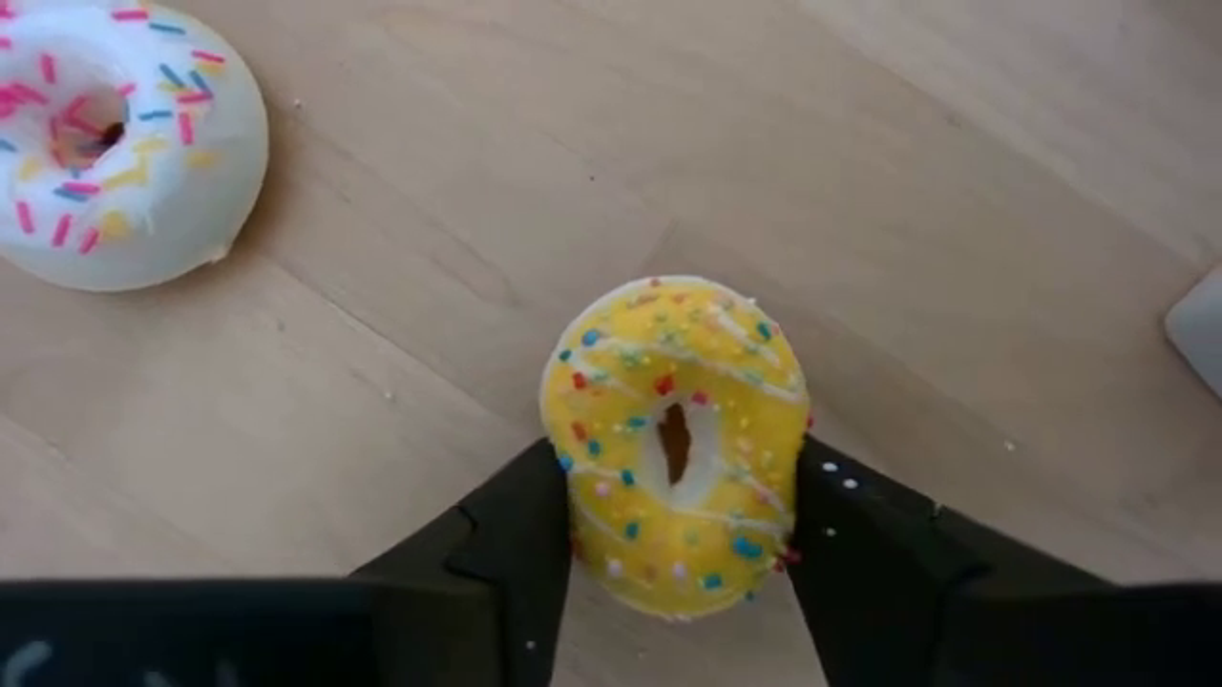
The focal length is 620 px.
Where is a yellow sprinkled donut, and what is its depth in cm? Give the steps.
Pixel: (673, 449)
Edges: (644, 281), (726, 607)
Span in pixels = sqrt((726 - 644)^2 + (607 - 281)^2) = 336 px
True span: about 4.8 cm
Depth = focal length * true span / span in pixels = 620 * 4.8 / 336 = 8.9 cm
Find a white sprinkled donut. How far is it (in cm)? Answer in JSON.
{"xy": [105, 132], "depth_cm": 9.5}
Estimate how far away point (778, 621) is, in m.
0.097
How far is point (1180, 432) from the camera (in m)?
0.101
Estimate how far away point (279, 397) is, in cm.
9.3
